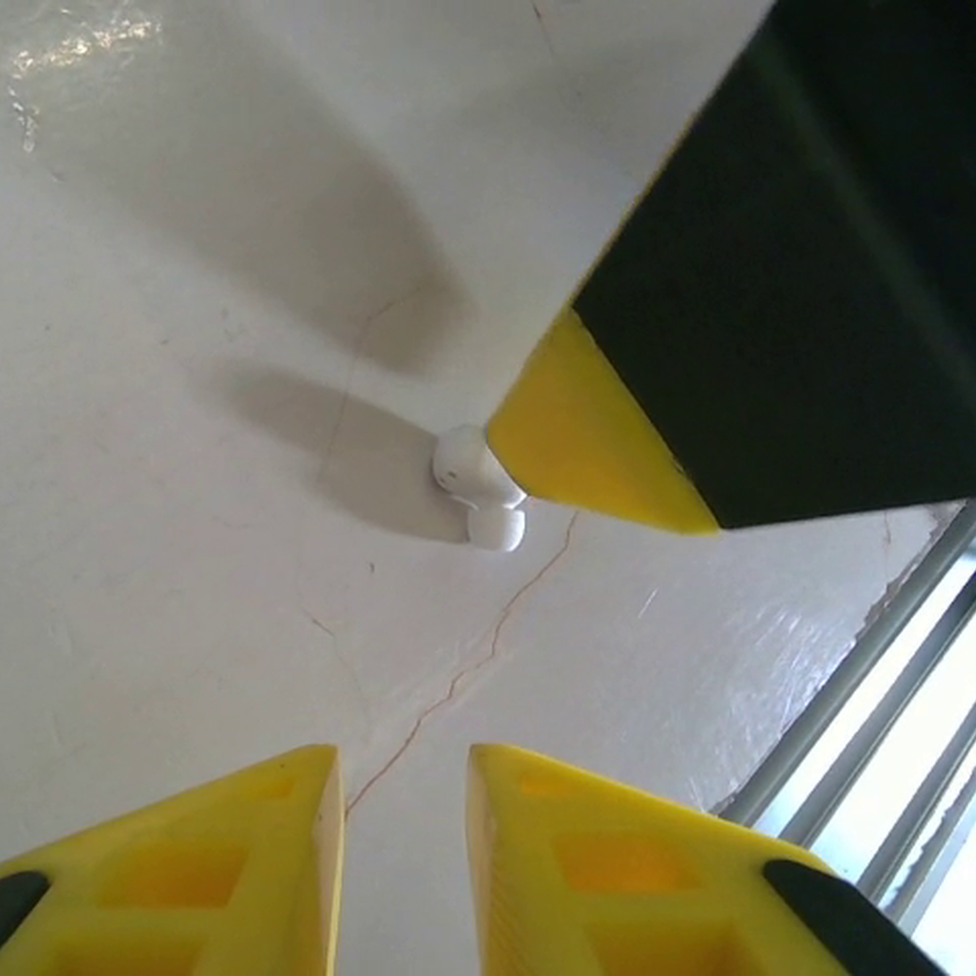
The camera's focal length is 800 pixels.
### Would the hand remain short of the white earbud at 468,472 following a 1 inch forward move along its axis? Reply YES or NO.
YES

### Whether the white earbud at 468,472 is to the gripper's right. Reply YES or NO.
YES

